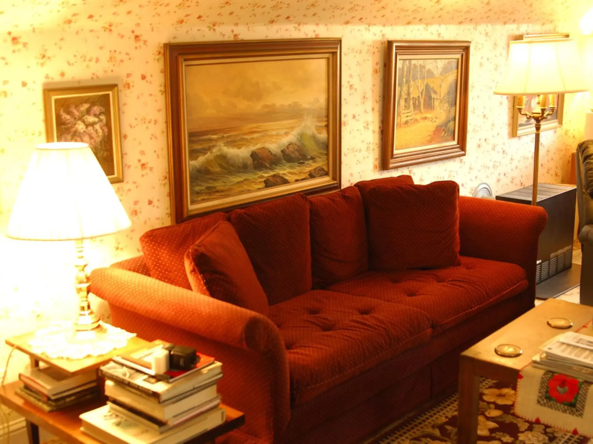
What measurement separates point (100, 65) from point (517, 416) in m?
2.25

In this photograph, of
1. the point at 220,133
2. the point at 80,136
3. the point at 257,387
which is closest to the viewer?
the point at 257,387

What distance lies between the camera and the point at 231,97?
11.4ft

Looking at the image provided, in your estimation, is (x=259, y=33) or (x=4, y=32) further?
(x=259, y=33)

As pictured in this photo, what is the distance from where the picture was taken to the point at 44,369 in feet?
8.63

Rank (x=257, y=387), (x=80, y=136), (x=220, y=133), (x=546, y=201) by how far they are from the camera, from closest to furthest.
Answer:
(x=257, y=387) < (x=80, y=136) < (x=220, y=133) < (x=546, y=201)

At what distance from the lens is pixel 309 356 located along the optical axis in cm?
263

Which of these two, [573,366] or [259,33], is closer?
[573,366]

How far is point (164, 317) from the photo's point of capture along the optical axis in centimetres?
256

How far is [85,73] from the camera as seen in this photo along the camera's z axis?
2.91 m

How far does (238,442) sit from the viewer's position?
8.11 feet

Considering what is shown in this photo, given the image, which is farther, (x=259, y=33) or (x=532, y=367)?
(x=259, y=33)

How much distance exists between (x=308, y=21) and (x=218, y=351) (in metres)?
1.99

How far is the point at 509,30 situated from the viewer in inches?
210

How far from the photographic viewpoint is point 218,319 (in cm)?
237

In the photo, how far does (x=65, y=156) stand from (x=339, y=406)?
51.7 inches

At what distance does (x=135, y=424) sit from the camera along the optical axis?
88.7 inches

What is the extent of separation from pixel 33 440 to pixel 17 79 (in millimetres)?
1328

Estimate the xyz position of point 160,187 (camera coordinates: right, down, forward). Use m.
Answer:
(-0.60, -0.15, 3.25)

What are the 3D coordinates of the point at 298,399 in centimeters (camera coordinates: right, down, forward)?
(1, 61, 250)

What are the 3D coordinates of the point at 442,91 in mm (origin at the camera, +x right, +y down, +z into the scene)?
(948, -851, 4739)

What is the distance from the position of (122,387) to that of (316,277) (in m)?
1.47

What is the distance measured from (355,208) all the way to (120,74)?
4.50ft
